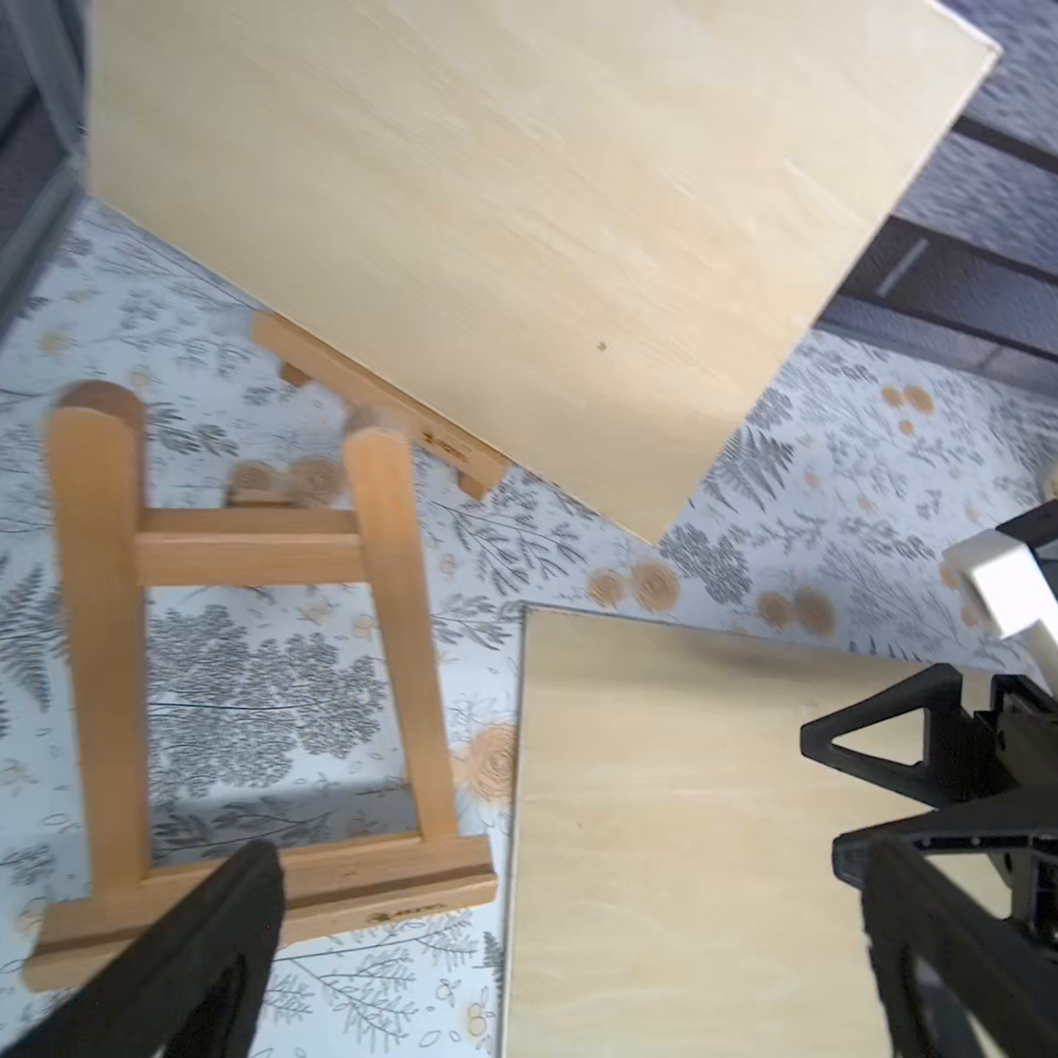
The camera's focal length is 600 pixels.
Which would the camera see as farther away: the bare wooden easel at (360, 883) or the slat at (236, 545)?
The bare wooden easel, by depth.
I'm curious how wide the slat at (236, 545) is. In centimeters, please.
Looks like 2.3 centimeters.
